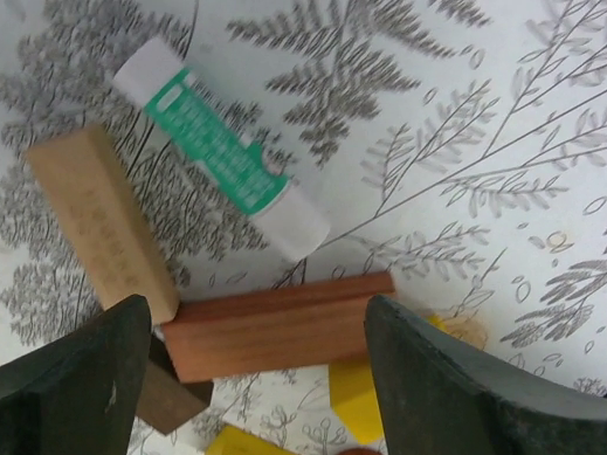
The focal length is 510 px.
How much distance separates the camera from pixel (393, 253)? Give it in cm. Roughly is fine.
I'd estimate 19 centimetres.
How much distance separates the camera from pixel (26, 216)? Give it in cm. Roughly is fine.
I'd estimate 18 centimetres.
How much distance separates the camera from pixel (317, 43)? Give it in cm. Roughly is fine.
I'd estimate 16 centimetres.
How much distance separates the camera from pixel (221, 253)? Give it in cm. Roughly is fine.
I'd estimate 19 centimetres.
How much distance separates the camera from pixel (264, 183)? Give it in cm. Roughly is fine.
I'd estimate 16 centimetres.
